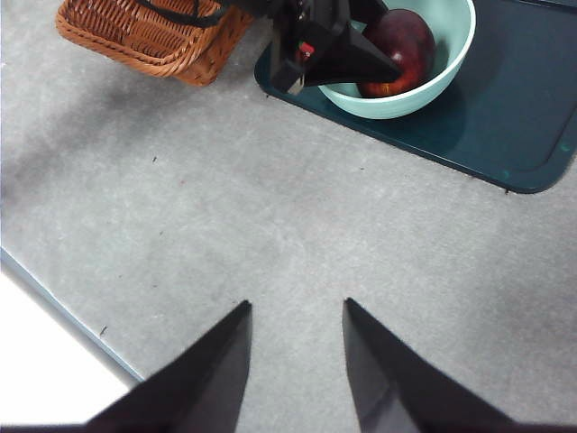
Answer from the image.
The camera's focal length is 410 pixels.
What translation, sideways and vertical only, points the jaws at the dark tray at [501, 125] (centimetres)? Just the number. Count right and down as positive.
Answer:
[14.9, -2.5]
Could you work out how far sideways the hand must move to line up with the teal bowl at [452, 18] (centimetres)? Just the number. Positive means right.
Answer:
11.1
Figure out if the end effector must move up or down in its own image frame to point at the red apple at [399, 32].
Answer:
up
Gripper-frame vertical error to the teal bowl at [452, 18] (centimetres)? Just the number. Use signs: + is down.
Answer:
-9.8
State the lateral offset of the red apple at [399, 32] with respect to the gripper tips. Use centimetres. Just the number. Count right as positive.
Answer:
7.0
